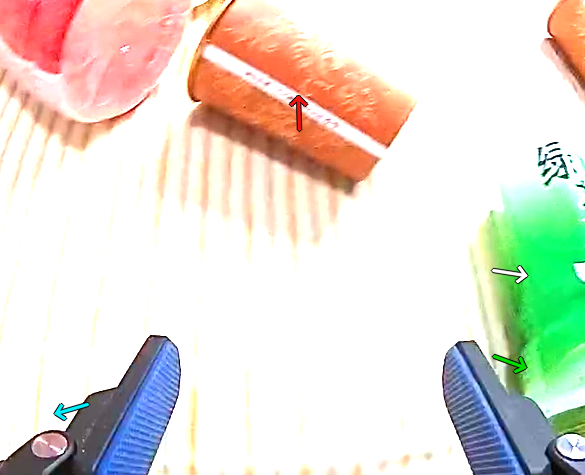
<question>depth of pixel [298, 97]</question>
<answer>18.2 cm</answer>
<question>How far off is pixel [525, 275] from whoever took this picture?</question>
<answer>18.2 cm</answer>
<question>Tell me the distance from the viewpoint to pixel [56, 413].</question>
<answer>14.7 cm</answer>
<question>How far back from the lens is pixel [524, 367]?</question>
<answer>17.3 cm</answer>
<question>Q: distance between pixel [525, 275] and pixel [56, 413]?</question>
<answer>18.0 cm</answer>
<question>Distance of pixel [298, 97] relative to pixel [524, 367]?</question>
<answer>13.5 cm</answer>
